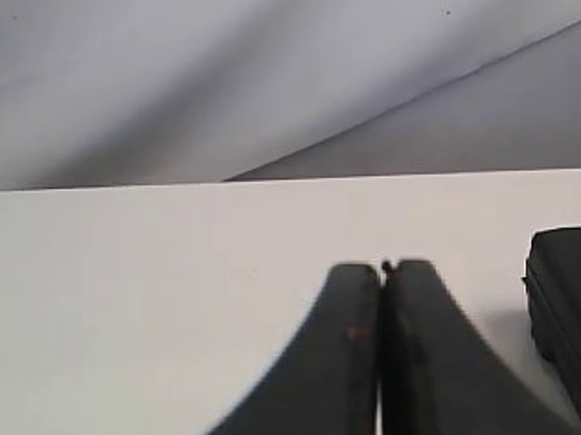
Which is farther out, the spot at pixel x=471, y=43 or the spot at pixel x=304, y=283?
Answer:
Between the spot at pixel x=304, y=283 and the spot at pixel x=471, y=43, the one that lies farther from the camera is the spot at pixel x=471, y=43.
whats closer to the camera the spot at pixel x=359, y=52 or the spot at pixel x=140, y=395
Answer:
Of the spot at pixel x=140, y=395 and the spot at pixel x=359, y=52, the one nearer the lens is the spot at pixel x=140, y=395.
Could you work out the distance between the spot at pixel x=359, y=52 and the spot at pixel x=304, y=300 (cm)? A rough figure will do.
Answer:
Measured in 3D, the distance from the spot at pixel x=359, y=52 to the spot at pixel x=304, y=300 is 39 cm.
